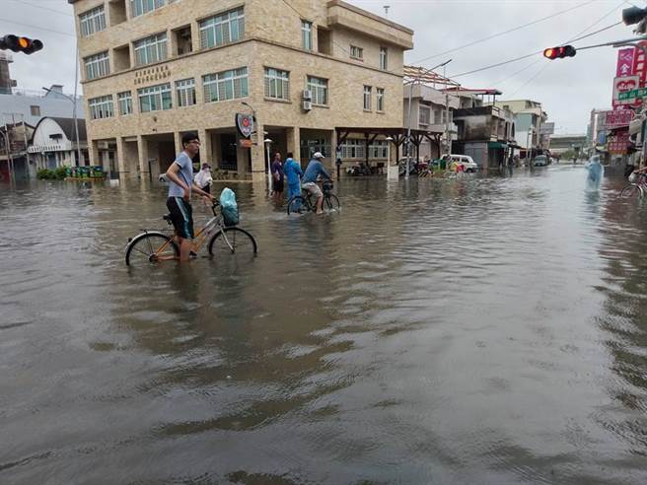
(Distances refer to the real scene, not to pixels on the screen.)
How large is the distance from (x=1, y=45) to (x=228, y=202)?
10159mm

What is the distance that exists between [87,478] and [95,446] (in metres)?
0.30

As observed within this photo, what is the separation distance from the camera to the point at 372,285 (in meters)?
6.20

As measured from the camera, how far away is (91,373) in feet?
12.4

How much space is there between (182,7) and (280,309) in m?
34.6

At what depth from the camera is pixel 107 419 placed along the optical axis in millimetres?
3107

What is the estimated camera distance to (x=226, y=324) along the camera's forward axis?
4793mm

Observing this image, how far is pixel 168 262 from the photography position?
7500mm

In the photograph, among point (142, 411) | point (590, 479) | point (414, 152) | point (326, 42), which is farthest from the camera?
point (414, 152)

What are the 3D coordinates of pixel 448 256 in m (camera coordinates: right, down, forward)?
(2.03, 0.23, 7.83)

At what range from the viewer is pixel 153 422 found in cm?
307

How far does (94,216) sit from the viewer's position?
46.9 feet

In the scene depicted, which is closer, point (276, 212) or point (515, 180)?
point (276, 212)

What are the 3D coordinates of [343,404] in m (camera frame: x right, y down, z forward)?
(0.14, 1.10, 3.25)

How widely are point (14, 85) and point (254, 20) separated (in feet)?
177

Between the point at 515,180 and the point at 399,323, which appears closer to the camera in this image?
the point at 399,323

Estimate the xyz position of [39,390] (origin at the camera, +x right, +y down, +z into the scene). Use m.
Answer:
(-2.06, 1.08, 3.50)

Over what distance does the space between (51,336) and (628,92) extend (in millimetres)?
30180

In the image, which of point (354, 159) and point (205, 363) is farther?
point (354, 159)

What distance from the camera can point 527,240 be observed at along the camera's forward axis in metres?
9.29

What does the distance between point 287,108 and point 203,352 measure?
102 ft

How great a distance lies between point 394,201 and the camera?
17547mm

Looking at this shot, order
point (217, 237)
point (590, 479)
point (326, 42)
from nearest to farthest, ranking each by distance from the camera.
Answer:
point (590, 479), point (217, 237), point (326, 42)
